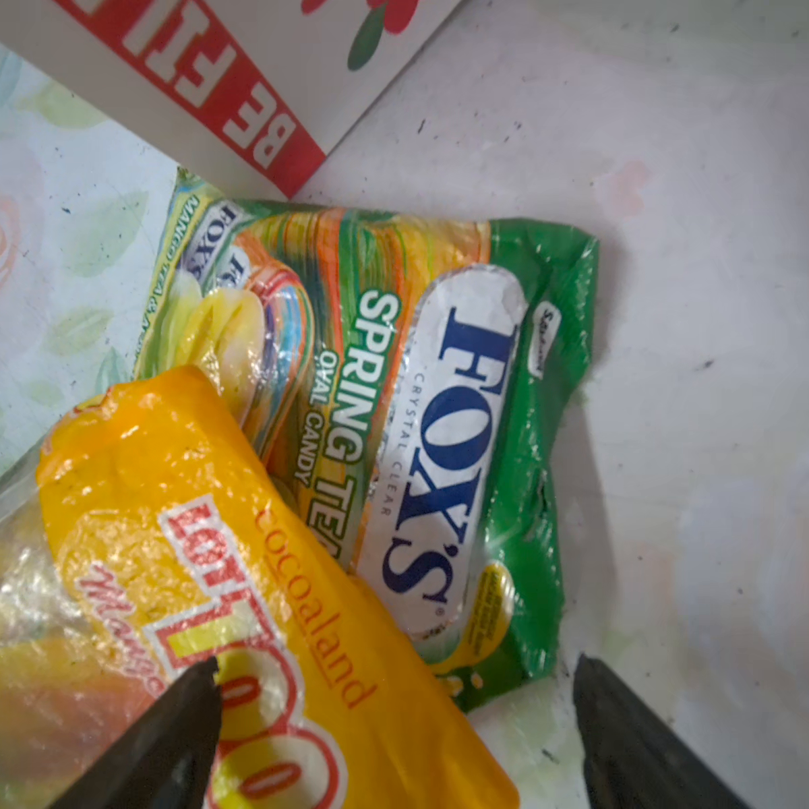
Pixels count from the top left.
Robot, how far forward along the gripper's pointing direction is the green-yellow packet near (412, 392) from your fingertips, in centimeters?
5.3 centimeters
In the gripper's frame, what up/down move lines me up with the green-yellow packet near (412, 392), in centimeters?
up 4.0 centimeters
